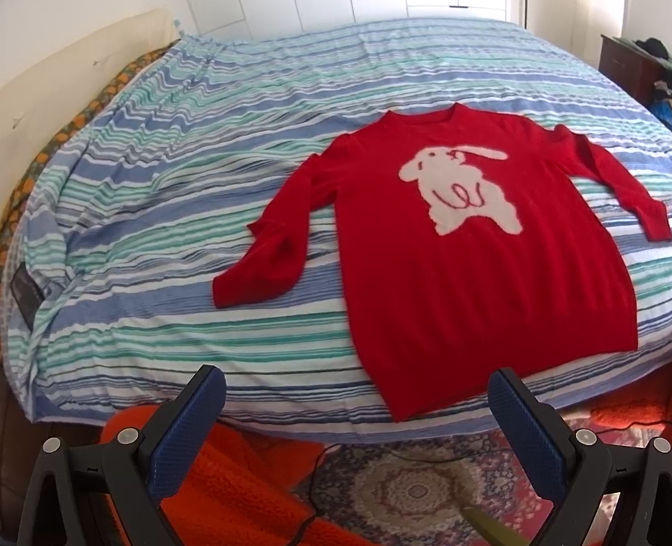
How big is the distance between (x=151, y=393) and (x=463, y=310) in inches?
14.03

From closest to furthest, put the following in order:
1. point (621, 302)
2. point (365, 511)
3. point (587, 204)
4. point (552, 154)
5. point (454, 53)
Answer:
point (621, 302) < point (587, 204) < point (552, 154) < point (365, 511) < point (454, 53)

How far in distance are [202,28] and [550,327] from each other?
2.739 meters

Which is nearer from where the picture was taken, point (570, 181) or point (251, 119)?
point (570, 181)

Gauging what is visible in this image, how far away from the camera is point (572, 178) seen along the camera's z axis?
368mm

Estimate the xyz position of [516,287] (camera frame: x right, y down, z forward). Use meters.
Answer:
(0.182, 0.015, 0.281)

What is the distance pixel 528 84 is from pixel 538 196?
493 mm

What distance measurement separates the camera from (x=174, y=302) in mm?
372

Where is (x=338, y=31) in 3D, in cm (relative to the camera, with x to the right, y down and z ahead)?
(-1.0, -116.0, 118.9)

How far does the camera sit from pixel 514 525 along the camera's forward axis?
1.457 feet

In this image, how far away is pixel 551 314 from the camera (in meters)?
0.254

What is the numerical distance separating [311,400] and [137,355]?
0.755 ft

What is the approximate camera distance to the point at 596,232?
0.294m

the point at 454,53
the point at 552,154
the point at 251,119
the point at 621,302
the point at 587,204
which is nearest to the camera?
the point at 621,302

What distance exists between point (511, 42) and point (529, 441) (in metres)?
1.363

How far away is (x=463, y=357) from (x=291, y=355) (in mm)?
164

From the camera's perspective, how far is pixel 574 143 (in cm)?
40.2

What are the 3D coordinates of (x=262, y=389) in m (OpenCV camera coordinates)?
(-0.072, 0.113, 0.287)

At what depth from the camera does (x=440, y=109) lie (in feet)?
1.780

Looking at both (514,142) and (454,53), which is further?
(454,53)

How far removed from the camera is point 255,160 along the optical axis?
52.4 centimetres

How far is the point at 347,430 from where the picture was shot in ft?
0.915

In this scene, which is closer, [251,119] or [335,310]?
[335,310]
